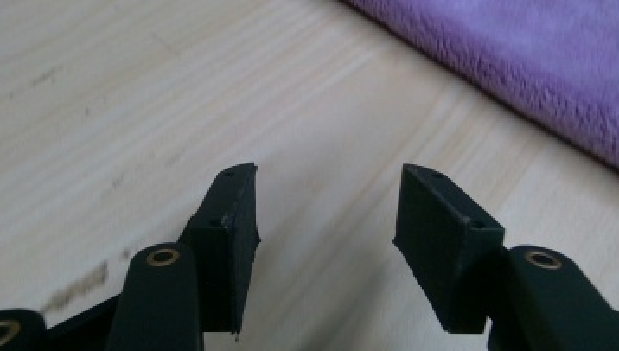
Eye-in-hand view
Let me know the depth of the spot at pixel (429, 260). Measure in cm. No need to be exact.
8 cm
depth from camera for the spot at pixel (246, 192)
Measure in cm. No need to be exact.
8 cm
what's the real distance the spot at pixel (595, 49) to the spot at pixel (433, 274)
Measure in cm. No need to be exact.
14 cm
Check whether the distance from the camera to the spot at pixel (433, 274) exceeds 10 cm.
No
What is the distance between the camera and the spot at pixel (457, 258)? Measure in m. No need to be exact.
0.07 m
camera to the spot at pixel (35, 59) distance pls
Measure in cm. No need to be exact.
15 cm
